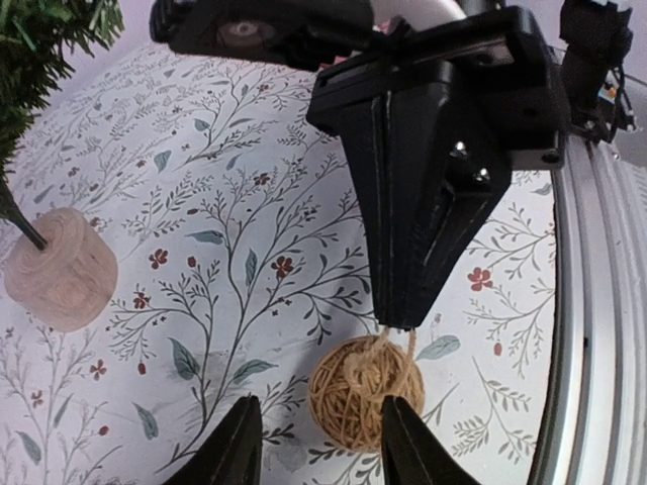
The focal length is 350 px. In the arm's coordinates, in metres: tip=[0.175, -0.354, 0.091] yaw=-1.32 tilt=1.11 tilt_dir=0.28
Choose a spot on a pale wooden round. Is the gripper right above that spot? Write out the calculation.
Pale wooden round: pixel (64, 283)
Spot straight below the gripper: (328, 428)
Offset right in the picture ~ -0.165 m
Offset up in the picture ~ 0.068 m
Picture right, in the arm's axes = (cos(yaw), sin(yaw)) = (cos(-1.32), sin(-1.32)) = (0.248, -0.969)
Picture up, in the arm's axes = (-sin(yaw), cos(yaw)) = (0.969, 0.248)
Move = offset right * picture right + offset up * picture up = -0.165 * (0.248, -0.969) + 0.068 * (0.969, 0.248) = (0.025, 0.177) m
Goal = tip + move = (0.175, -0.354) + (0.025, 0.177) = (0.200, -0.177) m
Distance to move = sqrt(0.025**2 + 0.177**2) = 0.179 m
Lined up (within 0.02 m)? 0.179 >= 0.02, so no
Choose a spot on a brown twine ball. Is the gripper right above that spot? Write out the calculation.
Brown twine ball: pixel (367, 369)
Spot straight below the gripper: (328, 428)
Offset right in the picture ~ 0.017 m
Offset up in the picture ~ 0.022 m
Picture right, in the arm's axes = (cos(yaw), sin(yaw)) = (cos(-1.32), sin(-1.32)) = (0.248, -0.969)
Picture up, in the arm's axes = (-sin(yaw), cos(yaw)) = (0.969, 0.248)
Move = offset right * picture right + offset up * picture up = 0.017 * (0.248, -0.969) + 0.022 * (0.969, 0.248) = (0.026, -0.011) m
Goal = tip + move = (0.175, -0.354) + (0.026, -0.011) = (0.201, -0.365) m
Distance to move = sqrt(0.026**2 + (-0.011)**2) = 0.028 m
Lined up (within 0.02 m)? 0.028 >= 0.02, so no
